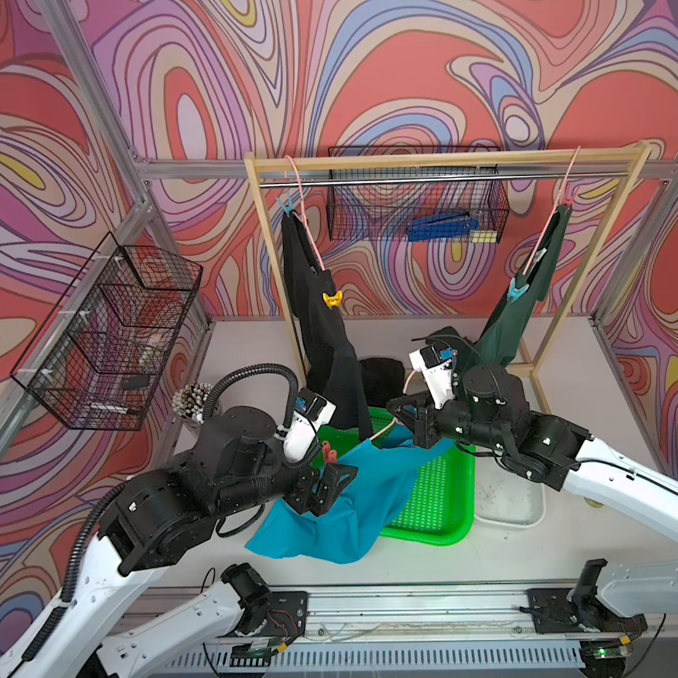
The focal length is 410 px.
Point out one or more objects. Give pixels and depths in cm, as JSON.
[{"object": "wooden clothes rack frame", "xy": [255, 163], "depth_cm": 60.6}, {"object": "pine cone", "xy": [181, 400], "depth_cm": 82.4}, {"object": "white plastic tray", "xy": [504, 496], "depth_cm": 89.3}, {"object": "black t-shirt", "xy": [338, 387], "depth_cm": 68.1}, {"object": "metal rail base", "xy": [383, 632], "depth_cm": 74.3}, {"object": "dark green t-shirt", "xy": [496, 344], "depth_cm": 67.2}]
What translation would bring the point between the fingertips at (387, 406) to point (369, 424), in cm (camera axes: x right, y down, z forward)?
-3.2, 3.9, 6.6
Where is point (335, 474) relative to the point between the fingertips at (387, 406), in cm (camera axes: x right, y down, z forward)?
-6.6, 6.4, -16.9
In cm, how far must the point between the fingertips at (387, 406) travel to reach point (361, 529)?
24.3
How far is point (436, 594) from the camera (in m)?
0.782
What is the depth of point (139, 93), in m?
0.810
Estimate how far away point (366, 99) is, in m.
0.837
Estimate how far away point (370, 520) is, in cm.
76.5
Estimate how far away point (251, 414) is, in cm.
45.1
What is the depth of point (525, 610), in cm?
74.2
